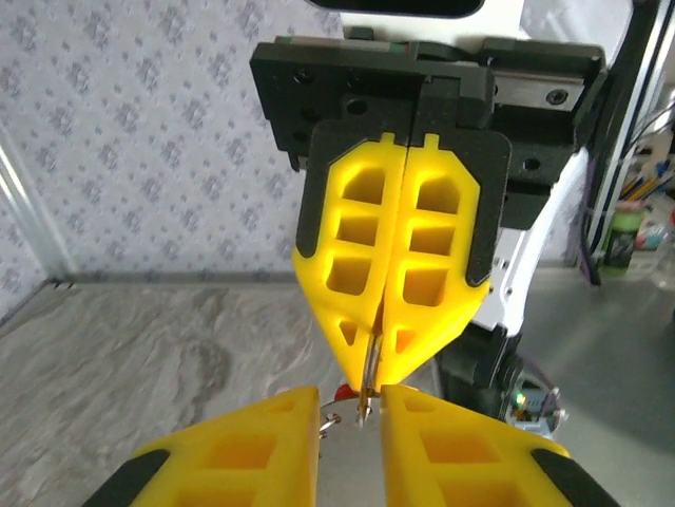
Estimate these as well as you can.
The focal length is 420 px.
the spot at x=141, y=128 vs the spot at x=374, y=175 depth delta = 22.8 inches.
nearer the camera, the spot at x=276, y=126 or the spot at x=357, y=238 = The spot at x=357, y=238.
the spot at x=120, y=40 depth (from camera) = 24.2 inches.
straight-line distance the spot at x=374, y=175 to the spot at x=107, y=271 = 35.7 inches.
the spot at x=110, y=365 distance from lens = 24.0 inches.
